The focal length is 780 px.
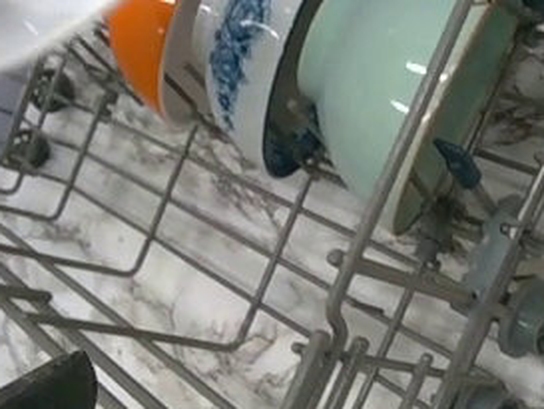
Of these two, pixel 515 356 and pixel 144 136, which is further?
pixel 144 136

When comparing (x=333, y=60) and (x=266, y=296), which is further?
(x=266, y=296)

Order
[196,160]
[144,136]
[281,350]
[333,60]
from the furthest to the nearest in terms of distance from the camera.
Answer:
[144,136], [196,160], [281,350], [333,60]

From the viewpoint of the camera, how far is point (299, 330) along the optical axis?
17.08 inches

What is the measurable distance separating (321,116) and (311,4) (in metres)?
0.044

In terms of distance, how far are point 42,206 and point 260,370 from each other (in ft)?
0.955

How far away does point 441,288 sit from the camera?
0.870 feet

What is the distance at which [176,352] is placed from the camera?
503 mm

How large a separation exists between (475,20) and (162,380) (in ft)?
1.106

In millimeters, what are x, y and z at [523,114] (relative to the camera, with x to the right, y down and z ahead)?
(123, -44, 378)

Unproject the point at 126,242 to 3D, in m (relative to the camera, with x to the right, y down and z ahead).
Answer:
(-0.103, 0.028, 0.570)

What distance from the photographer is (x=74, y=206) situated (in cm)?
63.0

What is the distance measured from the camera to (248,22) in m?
0.326

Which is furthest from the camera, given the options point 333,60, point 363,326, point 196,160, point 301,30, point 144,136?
point 144,136

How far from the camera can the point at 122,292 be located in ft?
1.834

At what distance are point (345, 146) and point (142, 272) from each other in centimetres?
28.8

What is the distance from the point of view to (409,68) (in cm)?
26.1

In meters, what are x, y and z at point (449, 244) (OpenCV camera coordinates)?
(0.081, 0.018, 0.350)

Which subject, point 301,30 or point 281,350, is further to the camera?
point 281,350

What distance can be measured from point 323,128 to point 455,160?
63 millimetres

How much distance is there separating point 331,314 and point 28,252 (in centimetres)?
44.7

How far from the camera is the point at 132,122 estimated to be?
0.606 meters

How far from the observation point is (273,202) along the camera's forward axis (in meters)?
0.480
